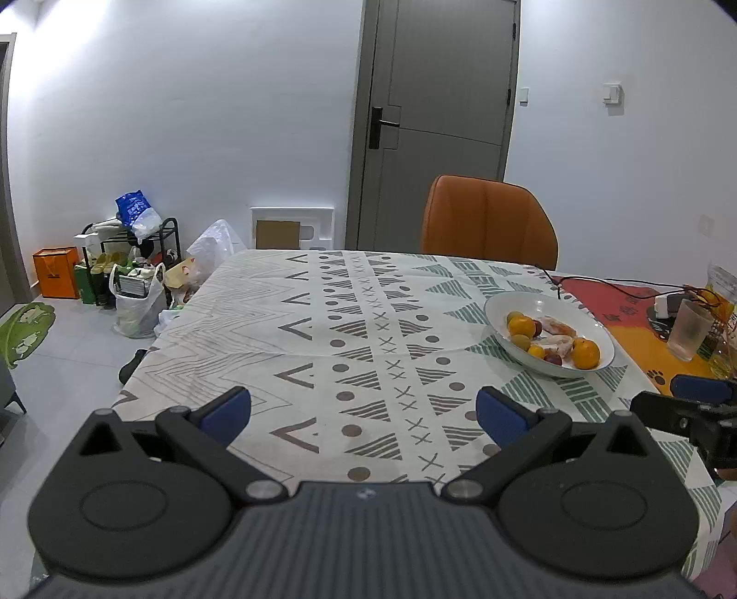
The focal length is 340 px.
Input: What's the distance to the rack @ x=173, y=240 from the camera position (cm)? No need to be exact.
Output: It's roughly 173 cm from the lens.
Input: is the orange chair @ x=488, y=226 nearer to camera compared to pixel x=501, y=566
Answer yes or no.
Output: no
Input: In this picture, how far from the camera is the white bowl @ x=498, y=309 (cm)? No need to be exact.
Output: Depth: 47 cm.
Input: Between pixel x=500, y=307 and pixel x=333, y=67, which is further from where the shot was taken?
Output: Pixel x=333, y=67 is further away.
